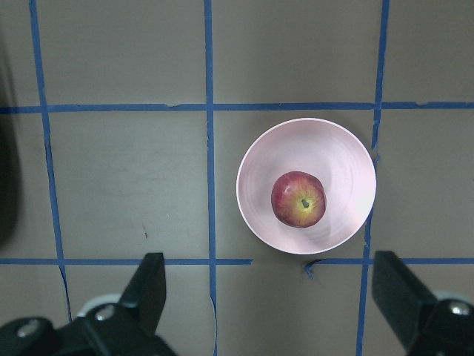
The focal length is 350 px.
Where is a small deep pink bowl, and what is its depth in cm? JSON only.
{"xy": [316, 147], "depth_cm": 49.3}
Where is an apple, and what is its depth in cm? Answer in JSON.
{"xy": [298, 198], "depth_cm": 44.0}
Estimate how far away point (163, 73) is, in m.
0.48
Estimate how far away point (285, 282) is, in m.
0.54
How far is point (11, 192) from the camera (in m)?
0.52
